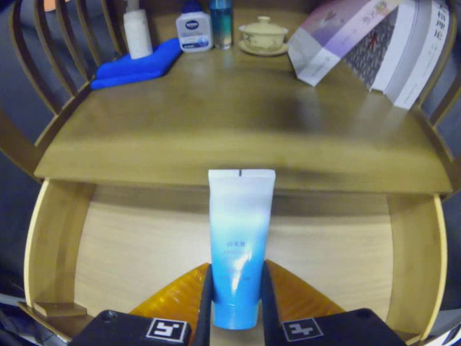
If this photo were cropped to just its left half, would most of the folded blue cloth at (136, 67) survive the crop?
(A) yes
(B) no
A
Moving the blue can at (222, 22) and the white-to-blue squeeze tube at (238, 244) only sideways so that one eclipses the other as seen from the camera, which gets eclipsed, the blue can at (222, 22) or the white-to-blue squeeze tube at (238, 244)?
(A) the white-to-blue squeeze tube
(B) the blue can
B
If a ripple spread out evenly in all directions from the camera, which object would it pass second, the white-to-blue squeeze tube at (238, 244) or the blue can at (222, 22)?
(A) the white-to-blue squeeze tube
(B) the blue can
B
